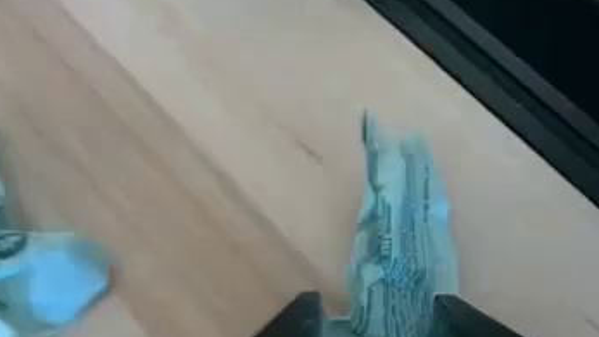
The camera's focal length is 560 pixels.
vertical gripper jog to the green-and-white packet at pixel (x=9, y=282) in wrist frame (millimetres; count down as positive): -12
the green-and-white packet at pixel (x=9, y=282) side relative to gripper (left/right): left
